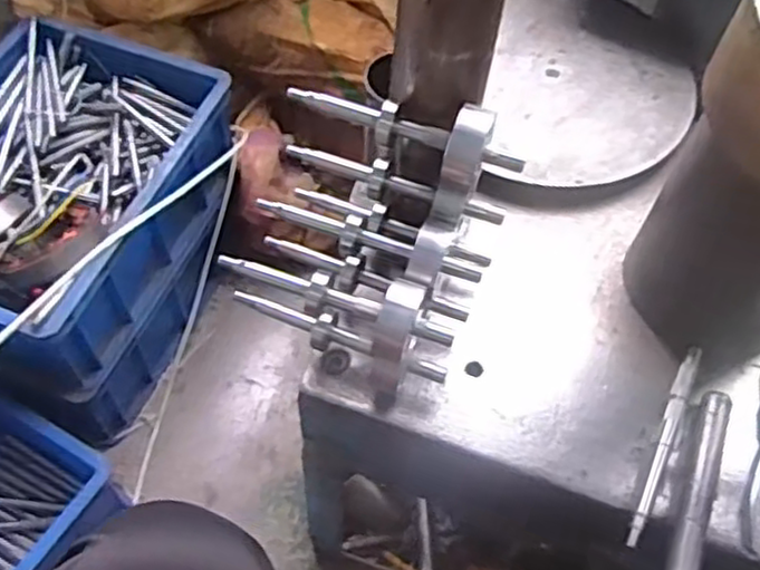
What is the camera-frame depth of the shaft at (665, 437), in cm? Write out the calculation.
Edge pixels: (694, 347), (635, 547)
Real span across the view ≈ 14.5 cm
Span in pixels = √((694 - 635)² + (547 - 347)²) = 209 px
Focal length ≈ 770 px
Depth = focal length · real span / span in pixels = 770 · 14.5 / 209 = 53.4 cm
